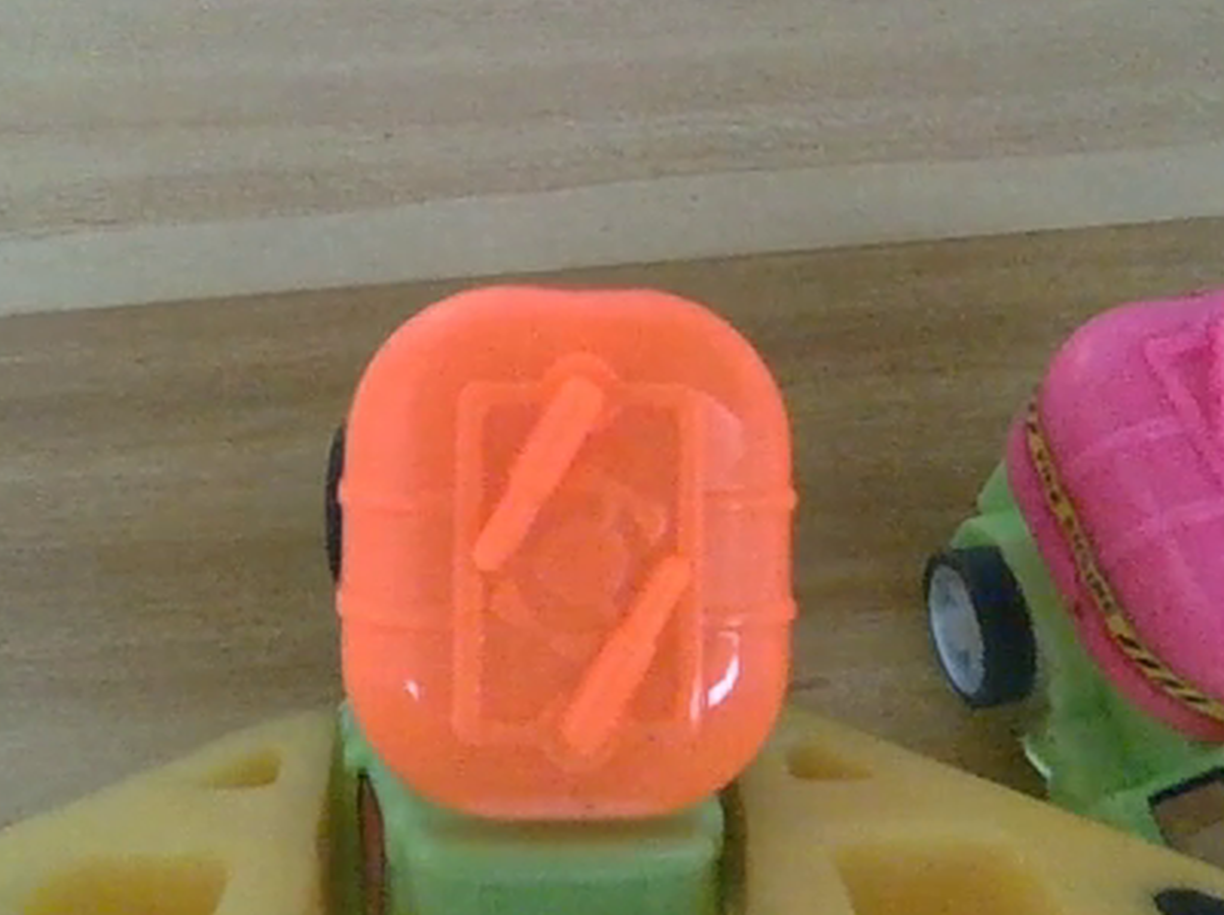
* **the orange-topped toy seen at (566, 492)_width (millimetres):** 24
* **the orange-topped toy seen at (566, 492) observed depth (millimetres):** 63
